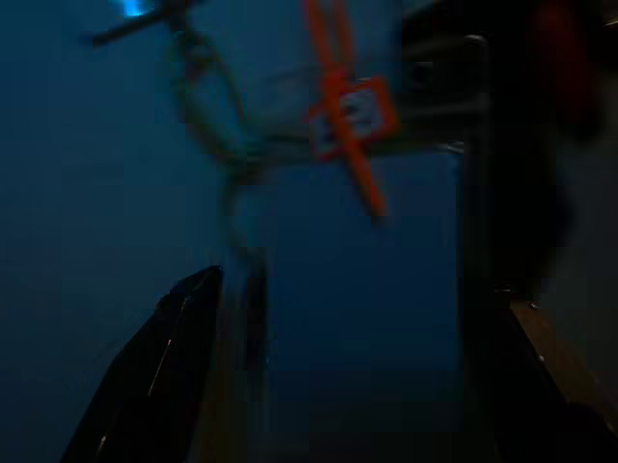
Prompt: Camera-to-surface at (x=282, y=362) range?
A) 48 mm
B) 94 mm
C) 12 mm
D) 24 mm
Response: B) 94 mm

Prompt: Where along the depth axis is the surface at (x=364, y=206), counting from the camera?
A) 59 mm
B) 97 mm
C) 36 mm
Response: B) 97 mm

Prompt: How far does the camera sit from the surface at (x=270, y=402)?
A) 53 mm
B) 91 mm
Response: B) 91 mm

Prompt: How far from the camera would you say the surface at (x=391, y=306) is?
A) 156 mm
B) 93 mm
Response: B) 93 mm

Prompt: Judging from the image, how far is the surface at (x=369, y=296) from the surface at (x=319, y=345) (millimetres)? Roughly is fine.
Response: 17 mm

